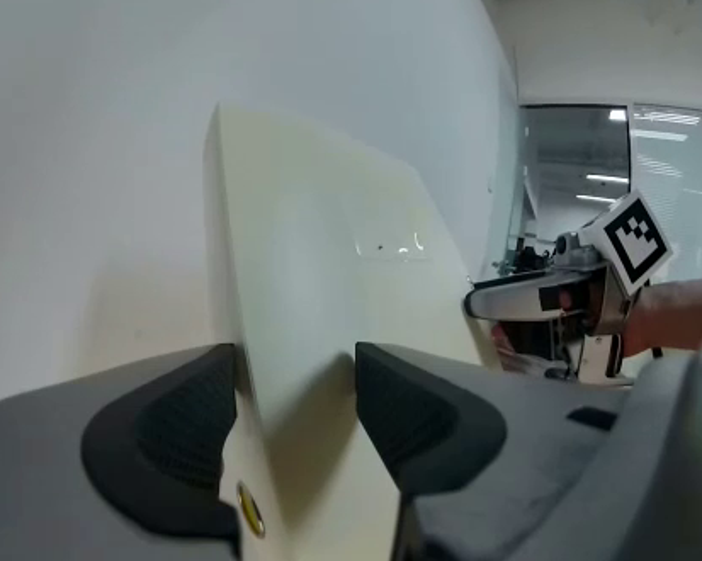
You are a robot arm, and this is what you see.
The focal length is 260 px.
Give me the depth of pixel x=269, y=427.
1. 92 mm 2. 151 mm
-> 1
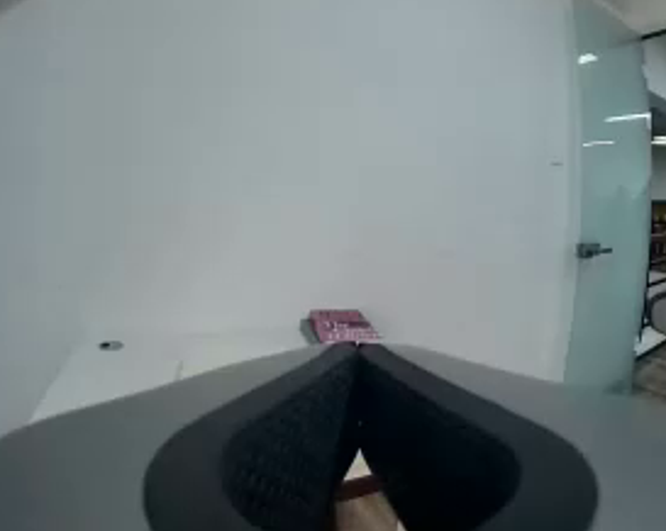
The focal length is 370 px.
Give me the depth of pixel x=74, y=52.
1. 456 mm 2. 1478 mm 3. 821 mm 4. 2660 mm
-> 3
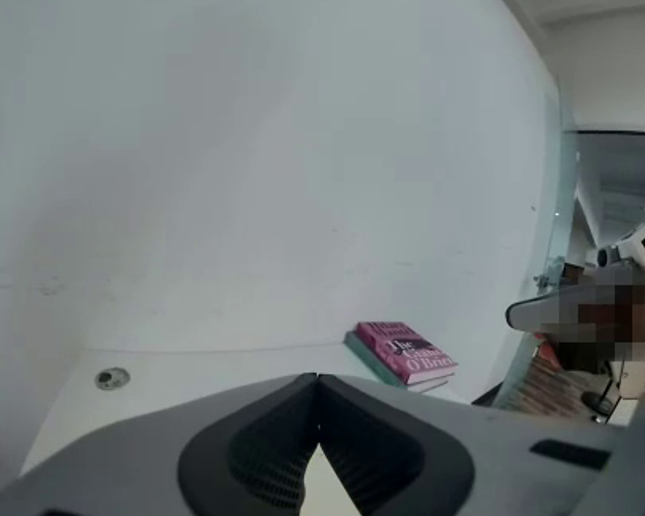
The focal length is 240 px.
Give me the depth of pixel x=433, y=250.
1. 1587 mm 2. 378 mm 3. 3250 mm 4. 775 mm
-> 4
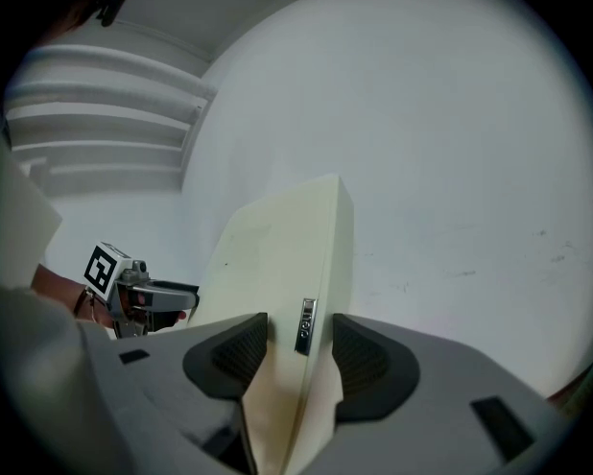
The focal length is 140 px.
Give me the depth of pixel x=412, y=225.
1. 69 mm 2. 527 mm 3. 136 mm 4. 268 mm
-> 4
